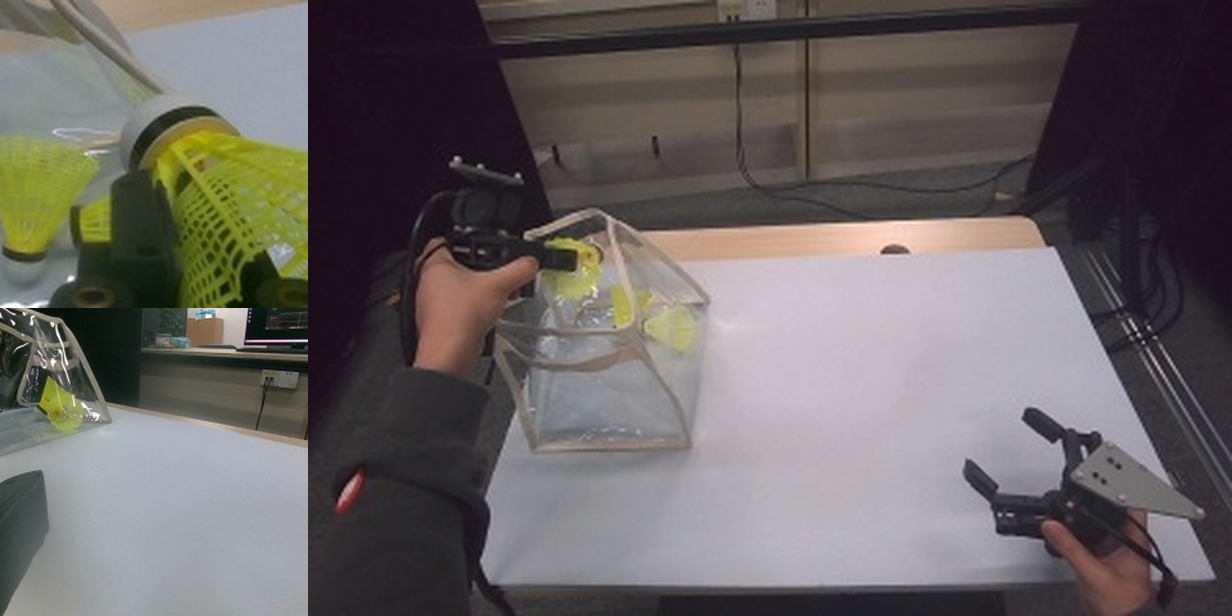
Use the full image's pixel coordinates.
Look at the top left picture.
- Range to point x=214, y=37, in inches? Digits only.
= 17.3
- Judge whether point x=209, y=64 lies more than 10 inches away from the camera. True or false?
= true
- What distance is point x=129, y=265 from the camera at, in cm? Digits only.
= 8.1
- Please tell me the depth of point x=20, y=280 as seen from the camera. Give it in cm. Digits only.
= 30.2
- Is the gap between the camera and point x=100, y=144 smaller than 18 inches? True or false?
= true
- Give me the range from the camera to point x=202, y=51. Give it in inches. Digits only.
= 16.9
